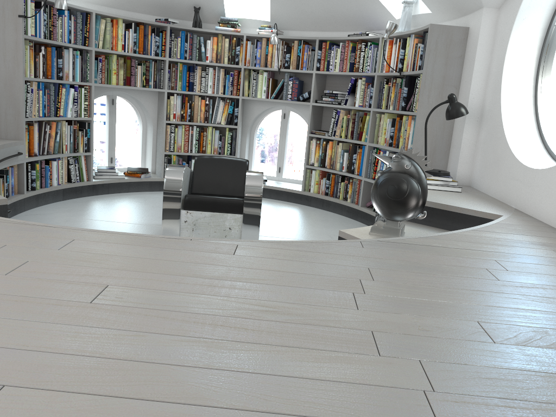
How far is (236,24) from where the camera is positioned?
5.99 meters

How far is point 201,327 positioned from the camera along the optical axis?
1.25m

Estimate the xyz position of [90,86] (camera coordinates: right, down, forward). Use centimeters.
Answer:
(-207, -120, 534)

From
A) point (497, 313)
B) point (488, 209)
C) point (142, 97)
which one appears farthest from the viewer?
point (142, 97)

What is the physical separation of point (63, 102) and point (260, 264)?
4.14 m

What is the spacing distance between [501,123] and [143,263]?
121 inches

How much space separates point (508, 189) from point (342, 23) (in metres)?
3.19

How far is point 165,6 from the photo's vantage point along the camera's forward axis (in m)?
5.88

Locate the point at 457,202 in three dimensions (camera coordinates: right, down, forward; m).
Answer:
(1.26, 0.06, 3.38)

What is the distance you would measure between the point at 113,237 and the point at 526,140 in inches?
120

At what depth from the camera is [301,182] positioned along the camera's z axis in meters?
6.60

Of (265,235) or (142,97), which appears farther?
(142,97)

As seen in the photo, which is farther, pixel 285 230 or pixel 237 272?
pixel 285 230

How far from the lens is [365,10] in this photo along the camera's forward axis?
5.38 meters

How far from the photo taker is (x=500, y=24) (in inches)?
153

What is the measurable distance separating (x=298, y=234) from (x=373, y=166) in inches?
48.8

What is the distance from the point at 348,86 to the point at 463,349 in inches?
182

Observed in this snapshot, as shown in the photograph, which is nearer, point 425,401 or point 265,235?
point 425,401

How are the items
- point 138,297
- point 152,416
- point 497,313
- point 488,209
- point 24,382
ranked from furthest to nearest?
point 488,209 → point 497,313 → point 138,297 → point 24,382 → point 152,416

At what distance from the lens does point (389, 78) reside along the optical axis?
208 inches

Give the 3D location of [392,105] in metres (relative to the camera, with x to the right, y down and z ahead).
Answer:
(1.20, -0.93, 5.04)

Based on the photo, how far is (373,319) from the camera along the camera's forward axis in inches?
54.6

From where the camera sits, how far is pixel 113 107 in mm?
9226
